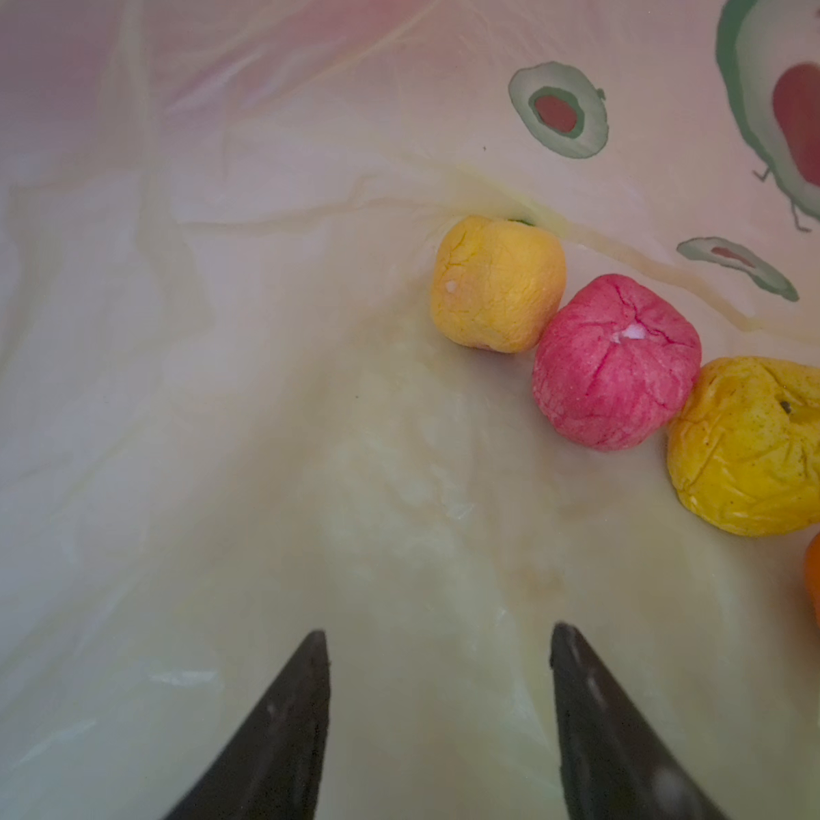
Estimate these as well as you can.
How far are the pincers' tips from the yellow fruit at 769,436?
[a] 3 inches
[b] 6 inches
[b]

